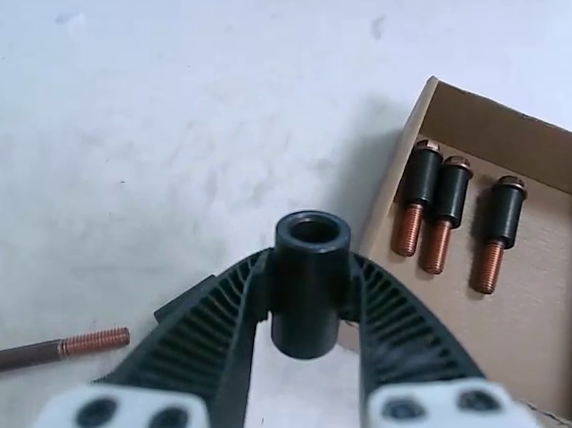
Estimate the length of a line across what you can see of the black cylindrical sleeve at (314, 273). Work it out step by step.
Physical size: about 4.2 cm
Endpoints: (309, 358), (318, 211)
Size in pixels = sqrt((318 - 309)^2 + (358 - 211)^2) = 147 px
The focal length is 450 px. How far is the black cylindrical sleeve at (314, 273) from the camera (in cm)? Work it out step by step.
Depth = focal length * physical size / size in pixels = 450 * 4.2 / 147 = 12.9 cm
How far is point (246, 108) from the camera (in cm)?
29.5
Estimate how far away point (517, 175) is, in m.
0.294
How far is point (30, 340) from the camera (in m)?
0.214
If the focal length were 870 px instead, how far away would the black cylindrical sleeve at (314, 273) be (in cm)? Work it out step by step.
Depth = focal length * physical size / size in pixels = 870 * 4.2 / 147 = 24.9 cm
